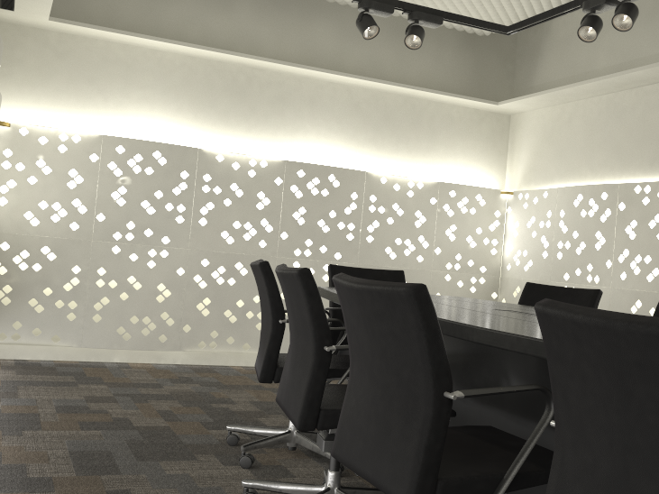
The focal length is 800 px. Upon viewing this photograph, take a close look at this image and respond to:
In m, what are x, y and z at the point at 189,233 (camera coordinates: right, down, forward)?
(-0.89, -0.08, 5.13)

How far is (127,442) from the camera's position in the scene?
3.15 metres

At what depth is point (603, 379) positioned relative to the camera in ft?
3.88

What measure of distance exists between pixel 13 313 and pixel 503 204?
3501 millimetres

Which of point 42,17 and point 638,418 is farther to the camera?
point 42,17

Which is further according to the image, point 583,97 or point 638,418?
point 583,97

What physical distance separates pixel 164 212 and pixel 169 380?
1.10 meters

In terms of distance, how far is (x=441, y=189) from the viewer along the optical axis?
582 cm

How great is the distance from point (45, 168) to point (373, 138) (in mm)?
2245

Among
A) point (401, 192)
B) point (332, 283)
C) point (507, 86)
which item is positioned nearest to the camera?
point (332, 283)

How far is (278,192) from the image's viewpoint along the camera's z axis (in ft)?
17.6

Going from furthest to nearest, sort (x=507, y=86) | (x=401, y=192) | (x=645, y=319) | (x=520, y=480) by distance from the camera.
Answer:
(x=507, y=86) > (x=401, y=192) > (x=520, y=480) > (x=645, y=319)

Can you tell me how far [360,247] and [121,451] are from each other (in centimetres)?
286

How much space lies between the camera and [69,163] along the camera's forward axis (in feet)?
15.9

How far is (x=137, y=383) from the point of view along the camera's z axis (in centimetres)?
444

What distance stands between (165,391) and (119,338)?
830 millimetres

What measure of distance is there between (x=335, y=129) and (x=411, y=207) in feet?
2.56

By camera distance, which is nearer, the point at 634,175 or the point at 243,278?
the point at 634,175

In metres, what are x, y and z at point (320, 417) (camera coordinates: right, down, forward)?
(-0.02, 0.47, 2.21)

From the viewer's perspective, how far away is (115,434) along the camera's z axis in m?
3.25

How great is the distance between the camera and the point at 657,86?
15.8 feet

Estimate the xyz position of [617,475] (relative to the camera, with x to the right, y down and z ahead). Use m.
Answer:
(0.43, 0.34, 1.18)

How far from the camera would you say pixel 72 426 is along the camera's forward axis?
3.32 m
